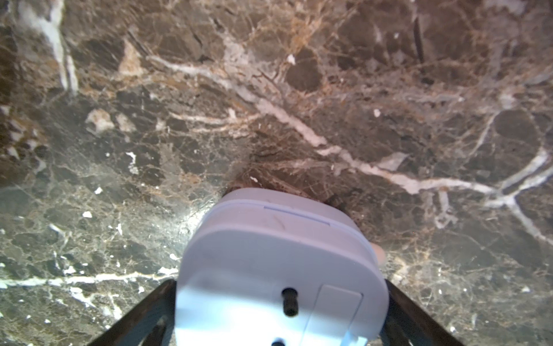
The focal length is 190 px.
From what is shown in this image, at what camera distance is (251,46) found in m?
0.089

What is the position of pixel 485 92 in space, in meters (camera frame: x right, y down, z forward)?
(0.094, -0.035, 0.086)

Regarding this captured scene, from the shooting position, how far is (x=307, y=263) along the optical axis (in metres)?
0.073

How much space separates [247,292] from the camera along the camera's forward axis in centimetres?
7.8

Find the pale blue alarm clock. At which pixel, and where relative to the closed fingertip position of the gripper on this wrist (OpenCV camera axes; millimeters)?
[278, 263], offset (1, -20, -22)

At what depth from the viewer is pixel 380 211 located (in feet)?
0.347

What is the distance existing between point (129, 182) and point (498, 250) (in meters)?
0.212

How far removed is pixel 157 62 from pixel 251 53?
0.152ft

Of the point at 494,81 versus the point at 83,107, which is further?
the point at 83,107

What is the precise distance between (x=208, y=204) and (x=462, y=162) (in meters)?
0.134

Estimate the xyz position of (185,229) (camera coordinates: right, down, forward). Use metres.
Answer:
(-0.055, 0.030, 0.121)

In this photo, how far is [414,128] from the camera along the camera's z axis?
93 mm

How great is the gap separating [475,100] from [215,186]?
131 millimetres

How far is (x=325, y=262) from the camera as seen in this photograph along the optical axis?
2.86 inches

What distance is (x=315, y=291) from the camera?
0.076 m

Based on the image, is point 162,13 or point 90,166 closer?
point 162,13

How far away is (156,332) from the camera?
0.266 ft

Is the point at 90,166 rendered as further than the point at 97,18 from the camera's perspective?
Yes
